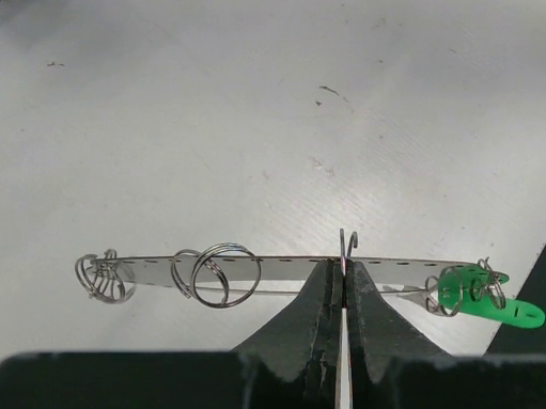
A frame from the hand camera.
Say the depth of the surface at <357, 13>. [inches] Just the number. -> 16.5
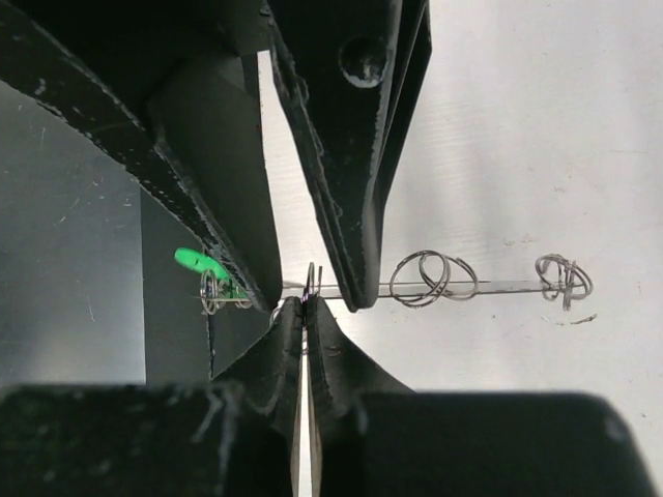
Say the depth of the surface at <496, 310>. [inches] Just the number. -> 13.1
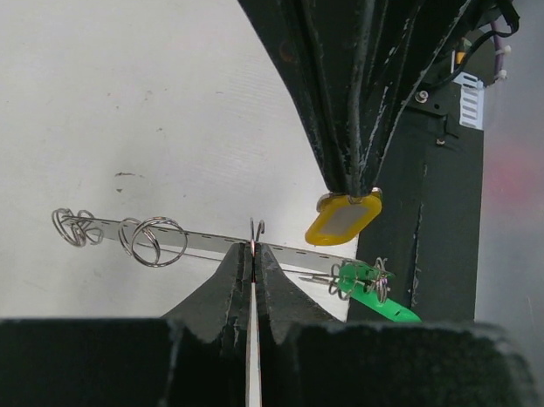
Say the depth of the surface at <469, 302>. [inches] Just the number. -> 14.9
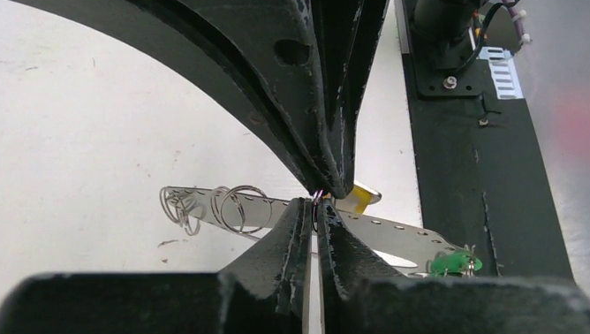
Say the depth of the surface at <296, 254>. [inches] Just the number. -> 3.6
